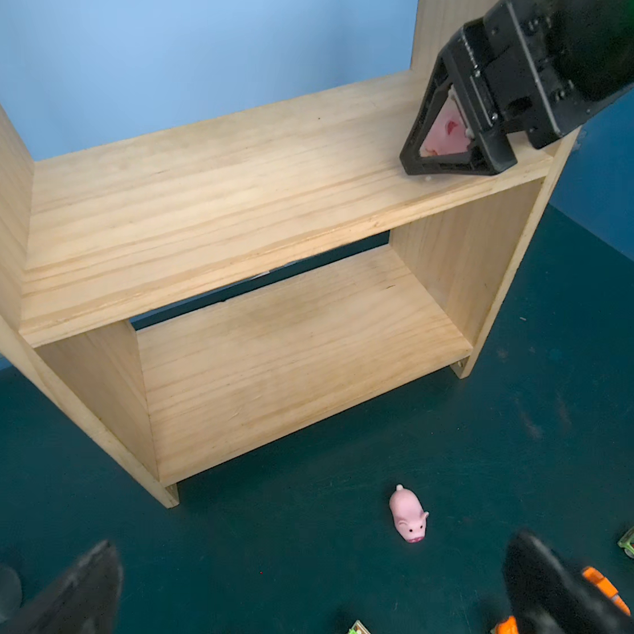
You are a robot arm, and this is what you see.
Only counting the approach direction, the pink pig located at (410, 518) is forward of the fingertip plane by 203 millimetres.
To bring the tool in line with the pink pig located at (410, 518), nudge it right.
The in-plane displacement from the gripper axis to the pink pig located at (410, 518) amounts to 106 millimetres right and 237 millimetres down.
